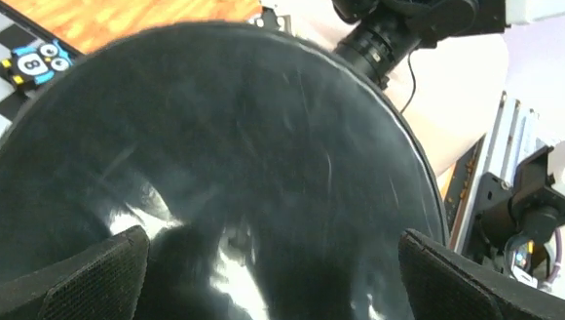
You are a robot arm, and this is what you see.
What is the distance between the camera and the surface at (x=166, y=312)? 0.148 metres
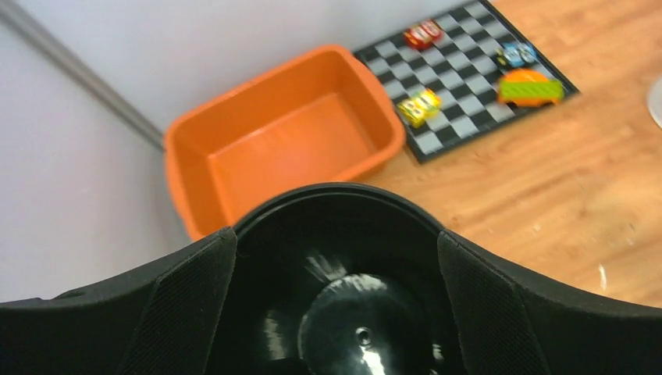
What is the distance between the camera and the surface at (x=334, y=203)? 0.308 metres
